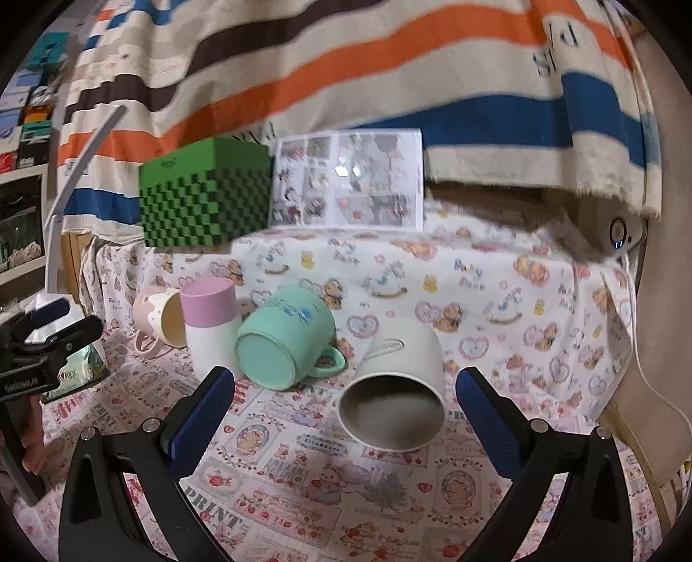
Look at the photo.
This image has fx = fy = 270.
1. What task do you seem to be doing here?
Picking up or arranging mugs.
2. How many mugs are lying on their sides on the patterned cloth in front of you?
Three mugs are lying on their sides.
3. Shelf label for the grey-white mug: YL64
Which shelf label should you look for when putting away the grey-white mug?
YL64
4. How far does pixel (198, 374) lie from the point of view of this shot?
10.3 in.
5. camera to the grey-white mug at (398, 389) distance pls
9.5 in.
6. Depth estimate for the mint mug at (285, 337), please.
9.3 in.
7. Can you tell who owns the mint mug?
No, the photo can't show that.
